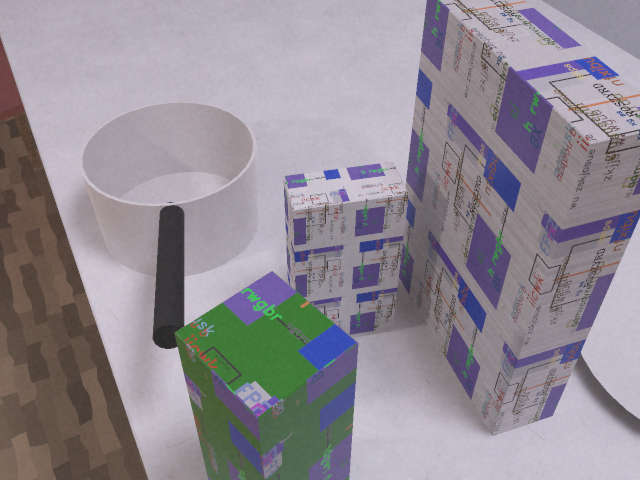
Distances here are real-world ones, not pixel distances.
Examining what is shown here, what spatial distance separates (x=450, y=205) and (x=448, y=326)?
11.6 centimetres

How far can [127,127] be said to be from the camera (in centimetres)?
72.0

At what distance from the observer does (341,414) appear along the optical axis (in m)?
0.399

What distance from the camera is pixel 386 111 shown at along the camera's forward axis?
0.885 m

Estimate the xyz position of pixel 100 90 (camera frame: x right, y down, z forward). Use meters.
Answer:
(-0.295, -0.201, 0.920)

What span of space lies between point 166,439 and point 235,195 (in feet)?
0.745

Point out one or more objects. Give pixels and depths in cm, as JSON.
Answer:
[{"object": "pot", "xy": [173, 170], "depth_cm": 78.2}]

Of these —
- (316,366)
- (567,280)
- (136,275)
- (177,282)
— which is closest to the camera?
(316,366)

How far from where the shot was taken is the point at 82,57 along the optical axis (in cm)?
98.4

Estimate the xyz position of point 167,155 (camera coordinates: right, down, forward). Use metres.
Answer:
(-0.171, -0.095, 0.767)

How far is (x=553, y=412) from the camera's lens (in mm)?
557

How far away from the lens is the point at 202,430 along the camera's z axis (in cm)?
42.6

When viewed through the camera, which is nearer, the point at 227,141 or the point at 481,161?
the point at 481,161

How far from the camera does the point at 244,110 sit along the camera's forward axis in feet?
2.906

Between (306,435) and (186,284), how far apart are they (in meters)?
0.318

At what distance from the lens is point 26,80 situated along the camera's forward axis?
0.938 m

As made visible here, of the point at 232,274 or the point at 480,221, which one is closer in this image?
the point at 480,221

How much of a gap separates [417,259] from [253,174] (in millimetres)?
180
